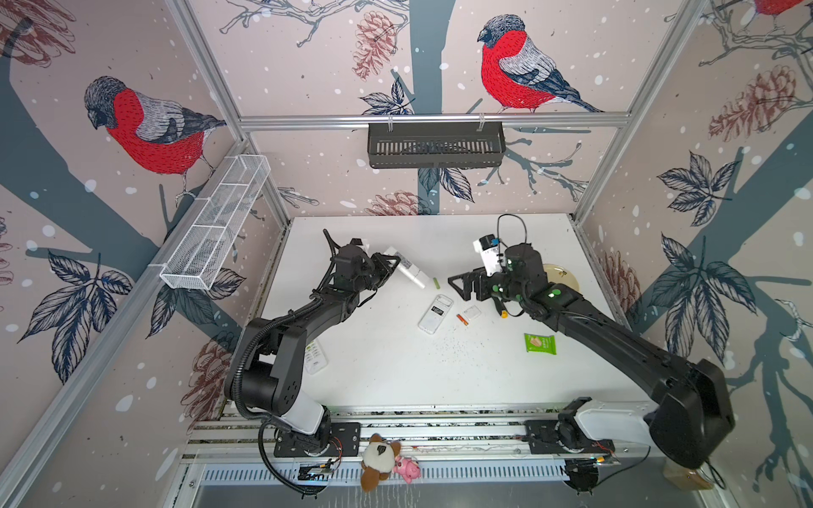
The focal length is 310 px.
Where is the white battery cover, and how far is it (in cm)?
(472, 312), 98.1 cm
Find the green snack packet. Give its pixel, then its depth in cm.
(534, 343), 88.9 cm
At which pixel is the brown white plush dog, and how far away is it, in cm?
(379, 456), 69.1 cm
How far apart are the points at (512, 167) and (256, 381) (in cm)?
99.6
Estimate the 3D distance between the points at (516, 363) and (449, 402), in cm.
22.8
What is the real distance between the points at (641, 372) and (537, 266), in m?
0.231
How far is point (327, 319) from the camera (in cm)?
60.5
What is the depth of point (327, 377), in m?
0.858
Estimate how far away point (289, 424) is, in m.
0.563
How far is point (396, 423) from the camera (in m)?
0.777
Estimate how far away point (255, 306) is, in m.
1.041
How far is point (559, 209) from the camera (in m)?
1.239
